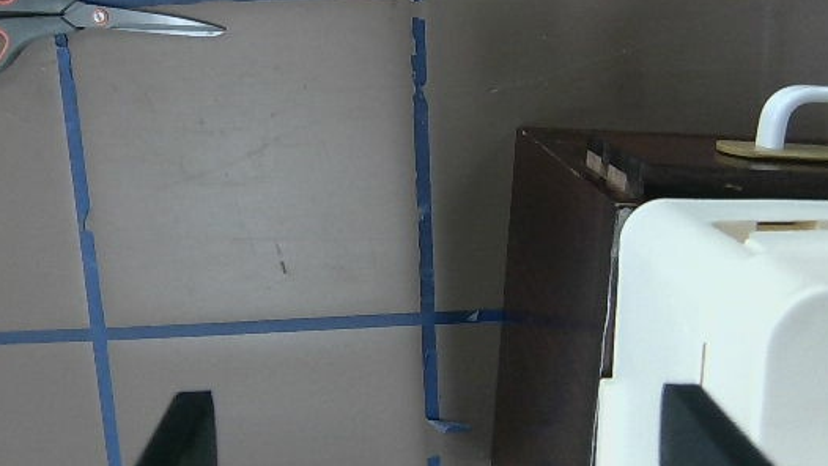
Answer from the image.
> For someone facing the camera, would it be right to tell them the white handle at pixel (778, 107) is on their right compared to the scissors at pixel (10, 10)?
no
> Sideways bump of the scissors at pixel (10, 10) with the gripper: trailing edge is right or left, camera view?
right
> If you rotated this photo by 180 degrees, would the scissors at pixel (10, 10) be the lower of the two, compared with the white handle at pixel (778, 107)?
yes
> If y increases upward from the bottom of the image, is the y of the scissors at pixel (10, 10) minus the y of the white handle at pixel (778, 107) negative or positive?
positive
